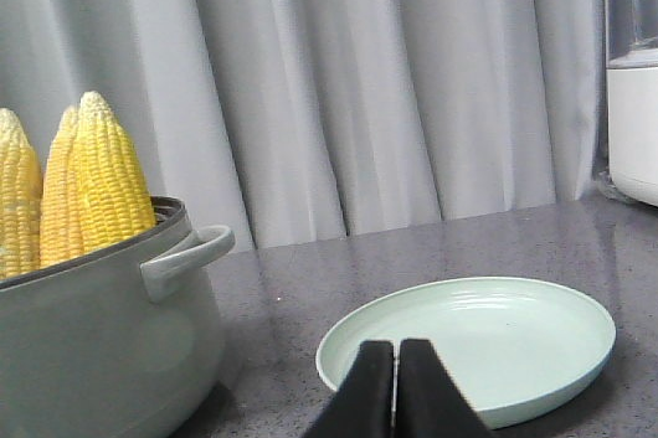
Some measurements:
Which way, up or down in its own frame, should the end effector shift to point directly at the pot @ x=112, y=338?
down
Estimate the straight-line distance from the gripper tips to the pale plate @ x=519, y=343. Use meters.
roughly 0.331 m
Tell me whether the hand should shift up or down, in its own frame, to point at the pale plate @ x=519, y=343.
down
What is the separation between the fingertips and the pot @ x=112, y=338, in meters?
roughly 0.267 m
